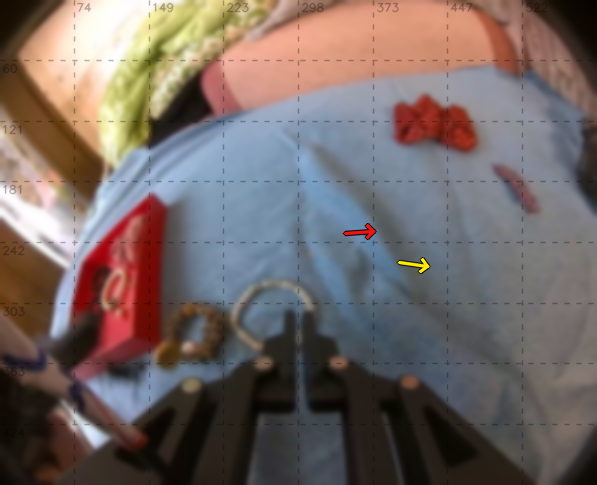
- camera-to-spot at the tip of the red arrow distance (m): 0.162
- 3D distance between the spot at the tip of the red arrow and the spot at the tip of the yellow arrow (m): 0.048
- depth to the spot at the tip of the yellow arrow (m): 0.133
